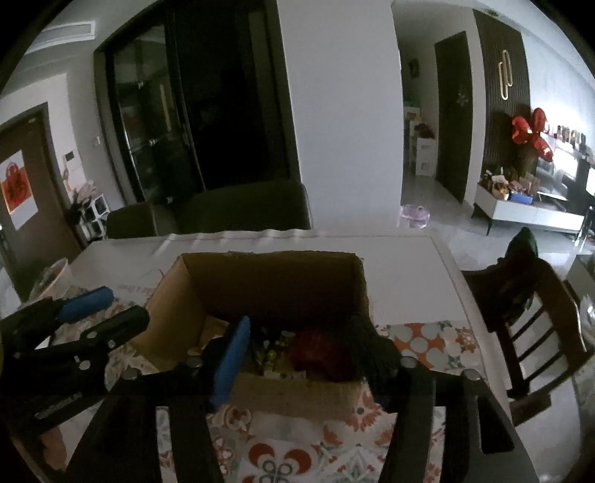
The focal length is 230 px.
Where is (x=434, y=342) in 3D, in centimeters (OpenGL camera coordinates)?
(20.1, -13.0, -28.6)

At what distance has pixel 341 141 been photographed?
3.632 ft

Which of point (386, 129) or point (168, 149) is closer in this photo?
point (386, 129)

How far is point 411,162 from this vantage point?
2920 millimetres

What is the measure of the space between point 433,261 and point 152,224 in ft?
2.831

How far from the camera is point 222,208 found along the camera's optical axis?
0.638 m

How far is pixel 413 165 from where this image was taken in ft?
9.555

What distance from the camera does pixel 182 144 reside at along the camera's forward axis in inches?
51.45

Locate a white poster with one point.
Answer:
[17, 190]

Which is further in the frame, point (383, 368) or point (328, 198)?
point (328, 198)

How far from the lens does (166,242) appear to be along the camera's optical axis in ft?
2.091

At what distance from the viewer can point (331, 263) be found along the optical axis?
248 millimetres

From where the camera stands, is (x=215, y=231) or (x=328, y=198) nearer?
(x=215, y=231)

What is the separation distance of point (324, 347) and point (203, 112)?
1536 millimetres

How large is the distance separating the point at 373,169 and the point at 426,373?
1.282m

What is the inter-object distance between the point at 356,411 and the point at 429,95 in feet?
12.326

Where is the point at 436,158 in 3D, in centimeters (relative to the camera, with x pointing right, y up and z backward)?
(194.7, 140.7, -266.0)

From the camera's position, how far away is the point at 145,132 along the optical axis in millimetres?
1252
